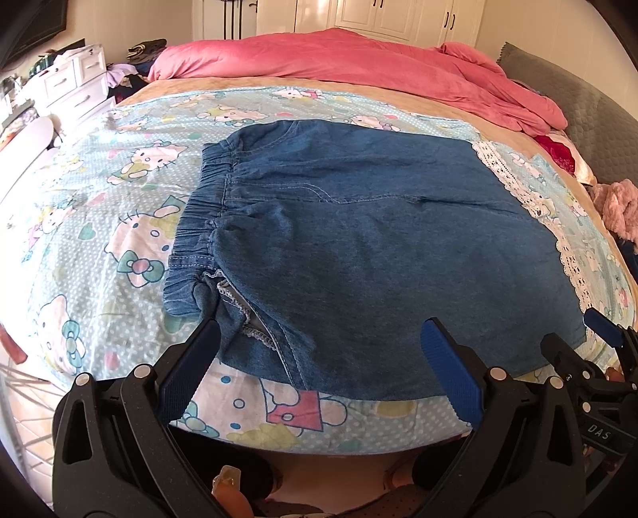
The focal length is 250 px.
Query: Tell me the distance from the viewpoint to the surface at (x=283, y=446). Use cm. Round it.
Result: 13 centimeters from the camera.
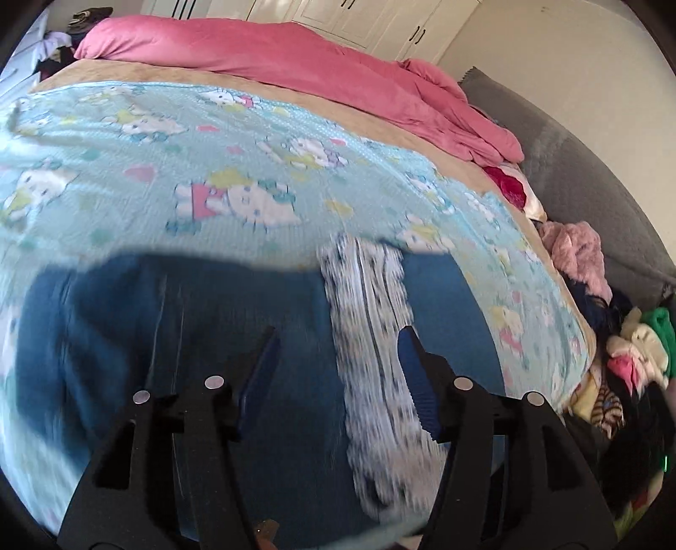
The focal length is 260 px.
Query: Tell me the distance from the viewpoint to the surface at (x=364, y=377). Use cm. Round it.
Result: 15 centimeters from the camera.
